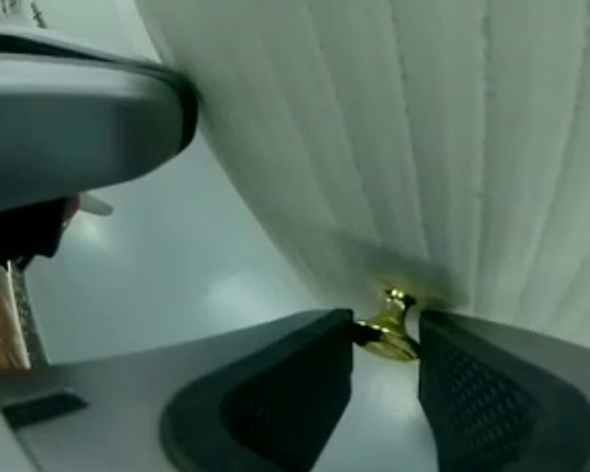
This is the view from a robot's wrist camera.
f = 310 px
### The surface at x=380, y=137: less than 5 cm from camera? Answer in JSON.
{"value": false}

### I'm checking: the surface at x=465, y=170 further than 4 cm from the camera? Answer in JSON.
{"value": true}

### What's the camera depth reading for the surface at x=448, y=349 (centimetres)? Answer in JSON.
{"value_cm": 8.8}

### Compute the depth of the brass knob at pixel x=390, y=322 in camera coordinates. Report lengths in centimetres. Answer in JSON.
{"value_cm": 10.9}

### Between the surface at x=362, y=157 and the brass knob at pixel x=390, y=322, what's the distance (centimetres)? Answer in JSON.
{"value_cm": 6.3}

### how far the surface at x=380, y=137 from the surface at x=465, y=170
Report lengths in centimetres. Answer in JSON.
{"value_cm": 2.2}

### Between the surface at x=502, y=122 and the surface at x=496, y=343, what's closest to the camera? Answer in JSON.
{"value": "surface at x=502, y=122"}

